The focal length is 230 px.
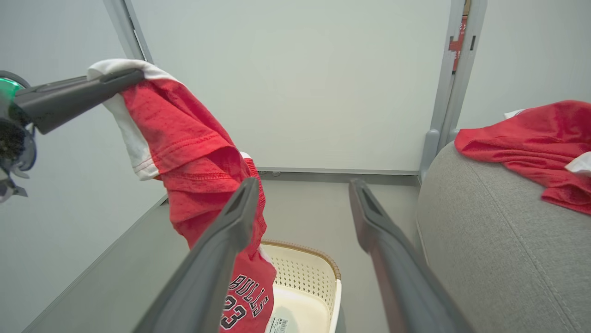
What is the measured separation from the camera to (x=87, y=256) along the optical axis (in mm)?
594

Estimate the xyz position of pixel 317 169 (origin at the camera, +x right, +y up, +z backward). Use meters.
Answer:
(0.090, -0.015, -0.888)

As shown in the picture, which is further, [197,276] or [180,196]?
[180,196]

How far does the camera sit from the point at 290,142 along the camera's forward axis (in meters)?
0.856

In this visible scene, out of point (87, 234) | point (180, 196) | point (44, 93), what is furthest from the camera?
point (87, 234)

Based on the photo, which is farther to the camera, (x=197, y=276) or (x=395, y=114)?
(x=395, y=114)

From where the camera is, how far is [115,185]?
2.181ft

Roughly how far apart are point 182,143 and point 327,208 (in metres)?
0.667

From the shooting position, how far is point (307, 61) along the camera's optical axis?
694 mm

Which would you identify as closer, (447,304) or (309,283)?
(447,304)

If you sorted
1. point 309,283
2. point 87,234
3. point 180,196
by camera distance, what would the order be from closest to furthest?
point 180,196 → point 309,283 → point 87,234

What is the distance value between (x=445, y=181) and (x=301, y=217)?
1.538 ft

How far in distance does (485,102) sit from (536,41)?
17.8 cm

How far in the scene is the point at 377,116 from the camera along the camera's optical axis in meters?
0.729

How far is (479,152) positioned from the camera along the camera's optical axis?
368 mm

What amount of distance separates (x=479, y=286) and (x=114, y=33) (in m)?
0.999

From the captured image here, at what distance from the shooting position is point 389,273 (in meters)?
0.066

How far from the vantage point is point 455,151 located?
43.3 centimetres

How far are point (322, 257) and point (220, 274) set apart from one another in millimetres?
436

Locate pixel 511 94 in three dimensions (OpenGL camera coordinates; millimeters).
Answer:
(605, 200, -606)

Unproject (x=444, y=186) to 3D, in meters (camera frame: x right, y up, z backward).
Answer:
(0.277, -0.038, -0.414)

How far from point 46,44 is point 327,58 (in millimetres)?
700

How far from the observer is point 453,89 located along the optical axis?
2.103 feet
